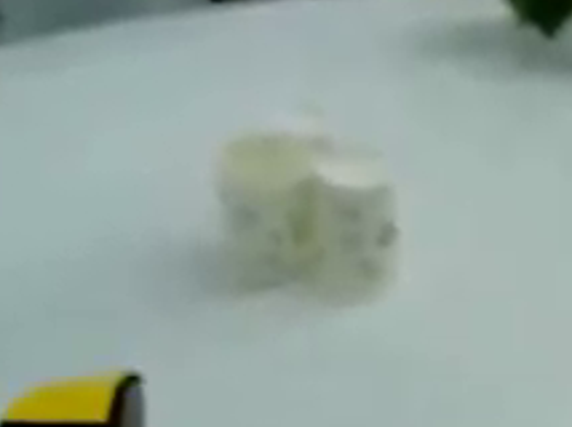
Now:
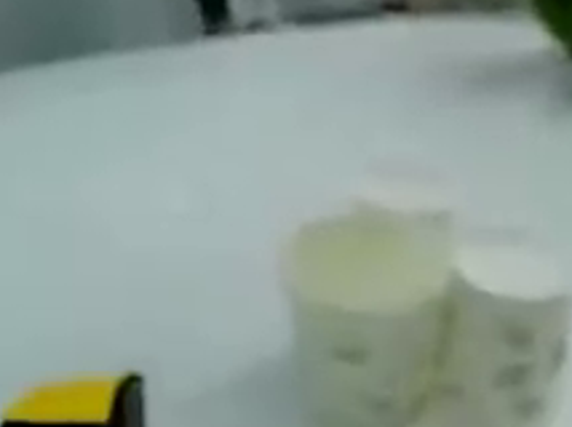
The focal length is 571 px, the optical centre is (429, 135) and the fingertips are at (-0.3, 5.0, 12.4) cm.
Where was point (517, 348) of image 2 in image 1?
[351, 221]
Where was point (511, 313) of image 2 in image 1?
[345, 197]
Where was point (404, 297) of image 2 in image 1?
[281, 183]
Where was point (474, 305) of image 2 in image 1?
[322, 190]
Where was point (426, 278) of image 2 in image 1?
[298, 174]
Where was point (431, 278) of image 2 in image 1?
[301, 174]
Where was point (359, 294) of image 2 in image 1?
[255, 181]
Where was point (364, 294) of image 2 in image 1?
[258, 181]
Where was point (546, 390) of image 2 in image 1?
[379, 257]
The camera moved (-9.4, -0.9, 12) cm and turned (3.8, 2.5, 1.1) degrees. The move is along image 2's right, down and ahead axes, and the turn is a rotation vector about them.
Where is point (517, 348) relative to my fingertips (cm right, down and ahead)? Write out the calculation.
Same point in image 1: (351, 221)
Lens distortion: large, but it has little effect on this depth
Corrected for the turn = (351, 221) rotated by (-3.8, -2.5, -1.1) degrees = (326, 263)
Shift in x = 326 - 517 = -191 px
Pixels from centre = 326 - 429 = -103 px
Depth = (focal length · move right - pixels from centre · move ahead) / shift = (571 · (-9.4) - (-103) · 12) / (-191) = (-5367.4 - (-1236)) / (-191) = -4131.4 / (-191) = 21.6 cm
Right of the camera ≈ 3.5 cm
Down from the camera ≈ 8.6 cm
Offset = (right, down, depth) - fingertips = (3.5, 8.6, 21.6) - (-0.3, 5.0, 12.4) = (3.8, 3.6, 9.2) cm
Would the fingertips close on that exact spot? no
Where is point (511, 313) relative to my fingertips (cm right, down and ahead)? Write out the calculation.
Same point in image 1: (345, 197)
Lens distortion: small
Corrected for the turn = (345, 197) rotated by (-3.8, -2.5, -1.1) degrees = (320, 238)
Shift in x = 320 - 511 = -191 px
Pixels from centre = 320 - 429 = -109 px
Depth = (focal length · move right - pixels from centre · move ahead) / shift = (571 · (-9.4) - (-109) · 12) / (-191) = (-5367.4 - (-1308)) / (-191) = -4059.4 / (-191) = 21.3 cm
Right of the camera ≈ 3.2 cm
Down from the camera ≈ 6.9 cm
Offset = (right, down, depth) - fingertips = (3.2, 6.9, 21.3) - (-0.3, 5.0, 12.4) = (3.5, 1.9, 8.9) cm
Would the fingertips close on that exact spot? no
